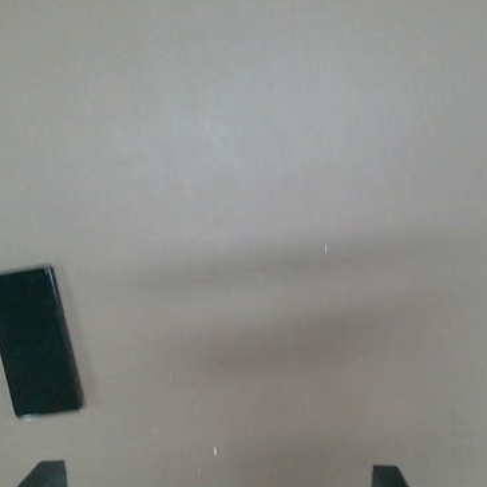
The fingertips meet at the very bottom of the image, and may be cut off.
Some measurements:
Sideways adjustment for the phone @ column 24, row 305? 8.9 inches to the left
